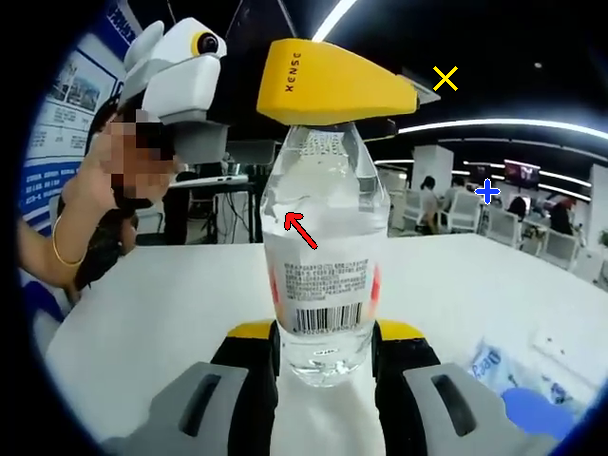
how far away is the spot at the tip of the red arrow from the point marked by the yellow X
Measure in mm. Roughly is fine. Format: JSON {"answer_mm": 3388}
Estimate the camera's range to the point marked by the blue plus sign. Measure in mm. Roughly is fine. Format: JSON {"answer_mm": 2211}
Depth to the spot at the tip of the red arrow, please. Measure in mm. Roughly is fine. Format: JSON {"answer_mm": 67}
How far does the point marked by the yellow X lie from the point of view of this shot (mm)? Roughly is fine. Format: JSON {"answer_mm": 1883}
